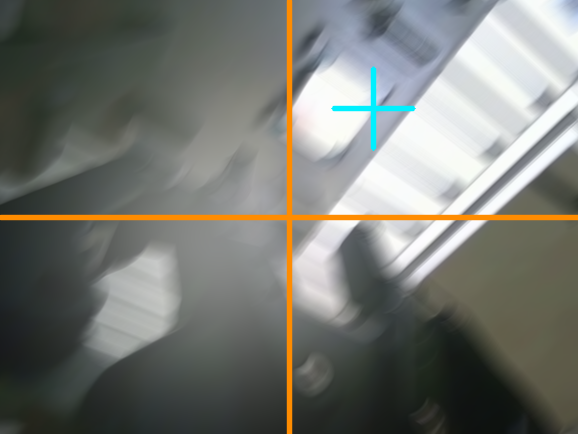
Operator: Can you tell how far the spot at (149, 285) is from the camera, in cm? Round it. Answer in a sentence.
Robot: The spot at (149, 285) lies at roughly 31 cm from the camera.
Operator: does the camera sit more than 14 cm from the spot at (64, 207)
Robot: No.
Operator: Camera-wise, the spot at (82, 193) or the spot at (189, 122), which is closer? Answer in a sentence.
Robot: Between the spot at (82, 193) and the spot at (189, 122), the one closer to the camera is the spot at (82, 193).
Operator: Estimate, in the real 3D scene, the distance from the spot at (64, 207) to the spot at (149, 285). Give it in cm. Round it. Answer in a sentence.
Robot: The segment joining the spot at (64, 207) and the spot at (149, 285) has a length of 25 cm.
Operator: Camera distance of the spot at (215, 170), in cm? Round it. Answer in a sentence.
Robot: The image puts the spot at (215, 170) at a depth of 24 cm.
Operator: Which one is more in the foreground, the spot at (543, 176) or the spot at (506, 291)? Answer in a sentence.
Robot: Of the two, the spot at (543, 176) and the spot at (506, 291), the one nearest the camera is the spot at (543, 176).
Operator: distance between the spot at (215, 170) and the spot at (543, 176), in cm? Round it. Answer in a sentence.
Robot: A string stretched from the spot at (215, 170) to the spot at (543, 176) would measure 46 cm.
